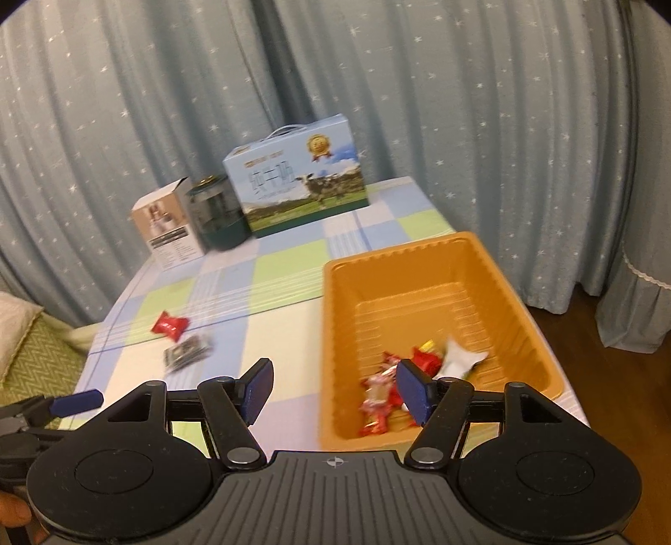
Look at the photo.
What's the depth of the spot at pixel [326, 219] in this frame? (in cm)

68.8 cm

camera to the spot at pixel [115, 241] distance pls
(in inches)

36.1 in

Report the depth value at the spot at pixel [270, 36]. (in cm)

61.4 cm

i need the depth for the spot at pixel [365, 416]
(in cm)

30.8 cm

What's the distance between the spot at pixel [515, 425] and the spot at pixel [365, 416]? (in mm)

265 mm

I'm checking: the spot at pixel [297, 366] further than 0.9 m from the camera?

No

